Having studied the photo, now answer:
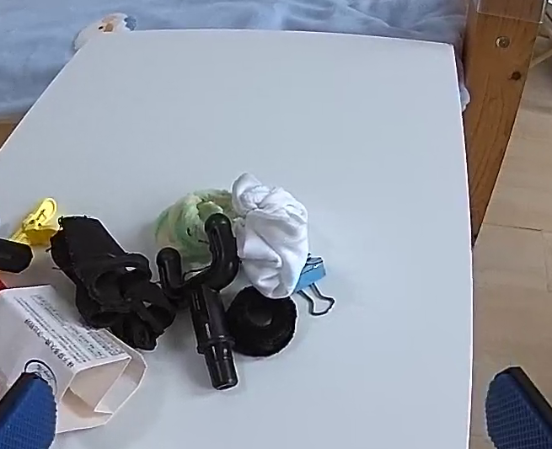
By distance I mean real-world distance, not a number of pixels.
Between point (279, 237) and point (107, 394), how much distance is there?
0.114 meters

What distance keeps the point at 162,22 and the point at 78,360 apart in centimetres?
48.2

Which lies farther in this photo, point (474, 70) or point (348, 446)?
point (474, 70)

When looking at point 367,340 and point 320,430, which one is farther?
point 367,340

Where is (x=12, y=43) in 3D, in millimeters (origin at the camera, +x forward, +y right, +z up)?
(604, -354, 246)

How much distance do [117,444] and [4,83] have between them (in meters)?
0.542

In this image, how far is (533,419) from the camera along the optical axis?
0.285 ft

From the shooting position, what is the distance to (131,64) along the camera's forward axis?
0.427 meters

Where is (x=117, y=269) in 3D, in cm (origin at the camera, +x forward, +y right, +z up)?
(22.5, -7.1, -2.0)

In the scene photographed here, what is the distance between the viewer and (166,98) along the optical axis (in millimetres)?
388

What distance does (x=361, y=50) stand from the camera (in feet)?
1.359

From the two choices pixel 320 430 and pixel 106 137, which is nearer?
pixel 320 430

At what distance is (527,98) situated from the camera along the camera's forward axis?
1.126m

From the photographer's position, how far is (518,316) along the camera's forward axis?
30.42 inches

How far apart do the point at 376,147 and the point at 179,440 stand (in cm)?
21.8

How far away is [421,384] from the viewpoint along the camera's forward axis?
0.755ft

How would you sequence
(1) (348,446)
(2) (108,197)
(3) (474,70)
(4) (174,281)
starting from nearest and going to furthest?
(1) (348,446), (4) (174,281), (2) (108,197), (3) (474,70)

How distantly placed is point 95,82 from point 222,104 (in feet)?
0.413

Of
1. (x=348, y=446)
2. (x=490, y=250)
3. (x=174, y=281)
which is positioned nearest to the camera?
(x=348, y=446)

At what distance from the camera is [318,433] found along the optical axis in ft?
0.721

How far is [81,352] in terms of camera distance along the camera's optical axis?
0.205 metres

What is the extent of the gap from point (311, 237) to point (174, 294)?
8.4cm

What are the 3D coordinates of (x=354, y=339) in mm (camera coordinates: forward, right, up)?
(249, 39, -56)
